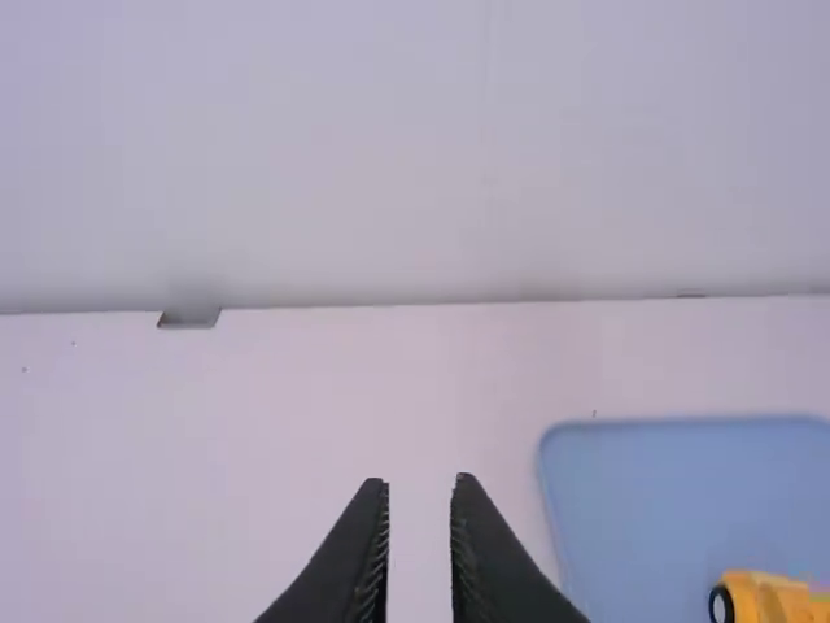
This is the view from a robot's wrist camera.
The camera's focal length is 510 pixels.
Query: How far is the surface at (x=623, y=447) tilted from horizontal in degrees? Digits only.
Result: 2
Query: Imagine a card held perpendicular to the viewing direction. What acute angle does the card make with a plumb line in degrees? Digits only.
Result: 39
